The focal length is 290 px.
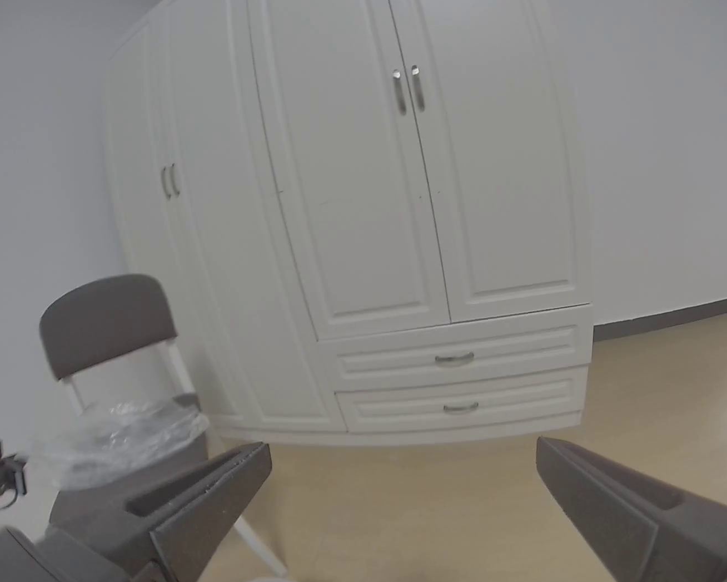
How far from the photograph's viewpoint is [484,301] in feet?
2.32

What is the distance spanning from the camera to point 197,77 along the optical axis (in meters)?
0.73

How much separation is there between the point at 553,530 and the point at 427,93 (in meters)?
1.10

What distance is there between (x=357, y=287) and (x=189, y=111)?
786 millimetres

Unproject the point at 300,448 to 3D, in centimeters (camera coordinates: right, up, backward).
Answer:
(-25.7, -61.0, -104.1)

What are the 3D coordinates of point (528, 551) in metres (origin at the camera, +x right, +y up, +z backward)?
(0.361, -0.600, -0.445)

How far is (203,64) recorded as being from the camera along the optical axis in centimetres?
71.4

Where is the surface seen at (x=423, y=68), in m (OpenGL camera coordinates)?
(0.130, 0.537, -0.584)

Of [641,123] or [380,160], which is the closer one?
[380,160]

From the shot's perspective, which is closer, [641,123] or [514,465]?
[514,465]

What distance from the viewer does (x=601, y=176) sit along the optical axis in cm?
94.1

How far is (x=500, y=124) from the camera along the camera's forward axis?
22.75 inches

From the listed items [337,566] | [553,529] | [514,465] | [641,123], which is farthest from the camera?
[641,123]

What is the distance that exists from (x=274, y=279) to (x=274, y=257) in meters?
0.07

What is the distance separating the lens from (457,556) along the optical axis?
498 millimetres

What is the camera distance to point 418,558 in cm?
52.2

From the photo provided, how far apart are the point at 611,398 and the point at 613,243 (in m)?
0.69

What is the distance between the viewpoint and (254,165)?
76.5cm

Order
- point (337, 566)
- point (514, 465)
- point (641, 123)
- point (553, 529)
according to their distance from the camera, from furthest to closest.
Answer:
point (641, 123)
point (514, 465)
point (337, 566)
point (553, 529)

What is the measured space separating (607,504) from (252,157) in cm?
91.5

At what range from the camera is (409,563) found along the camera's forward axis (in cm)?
51.7

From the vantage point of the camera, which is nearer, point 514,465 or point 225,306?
point 514,465

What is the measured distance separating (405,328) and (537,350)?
375 millimetres
